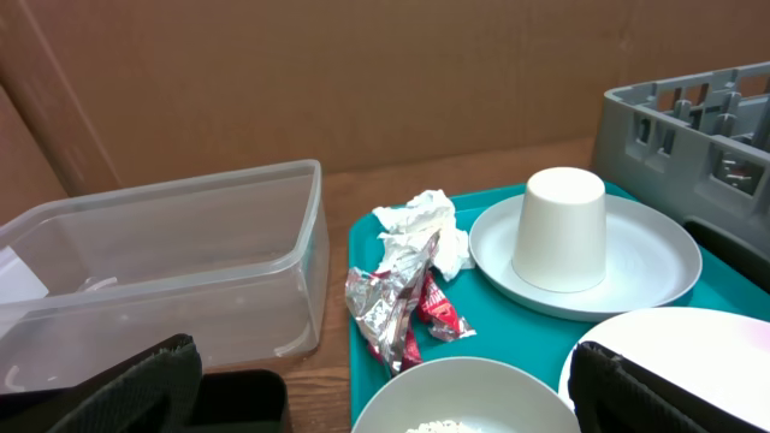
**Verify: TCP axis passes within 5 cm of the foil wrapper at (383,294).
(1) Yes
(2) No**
(2) No

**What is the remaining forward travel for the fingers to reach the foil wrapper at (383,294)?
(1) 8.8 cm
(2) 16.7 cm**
(2) 16.7 cm

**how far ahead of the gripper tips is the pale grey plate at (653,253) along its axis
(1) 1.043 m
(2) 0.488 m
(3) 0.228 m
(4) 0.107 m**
(3) 0.228 m

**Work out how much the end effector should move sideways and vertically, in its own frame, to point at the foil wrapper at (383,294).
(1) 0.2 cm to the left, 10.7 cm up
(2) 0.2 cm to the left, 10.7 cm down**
(2) 0.2 cm to the left, 10.7 cm down

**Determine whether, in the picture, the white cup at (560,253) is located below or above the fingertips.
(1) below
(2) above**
(2) above

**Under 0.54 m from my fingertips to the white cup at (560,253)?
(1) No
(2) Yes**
(2) Yes

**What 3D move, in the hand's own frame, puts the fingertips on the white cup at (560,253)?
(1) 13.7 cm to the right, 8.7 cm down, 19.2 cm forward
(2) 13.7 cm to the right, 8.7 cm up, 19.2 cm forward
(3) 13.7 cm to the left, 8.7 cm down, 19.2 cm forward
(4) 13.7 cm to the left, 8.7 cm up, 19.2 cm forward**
(1) 13.7 cm to the right, 8.7 cm down, 19.2 cm forward

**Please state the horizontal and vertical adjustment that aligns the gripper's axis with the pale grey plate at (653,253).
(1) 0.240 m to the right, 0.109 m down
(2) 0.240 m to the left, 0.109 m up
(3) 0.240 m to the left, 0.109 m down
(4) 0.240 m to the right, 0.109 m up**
(1) 0.240 m to the right, 0.109 m down

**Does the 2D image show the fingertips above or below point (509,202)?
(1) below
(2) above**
(1) below

